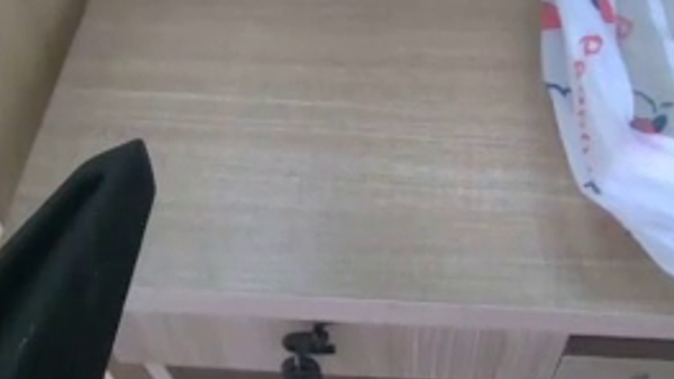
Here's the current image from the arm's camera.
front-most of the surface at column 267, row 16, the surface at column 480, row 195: the surface at column 480, row 195
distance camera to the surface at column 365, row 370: 55.8 cm
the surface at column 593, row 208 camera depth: 46.4 cm
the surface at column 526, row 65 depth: 52.7 cm
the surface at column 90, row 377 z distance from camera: 10.9 cm
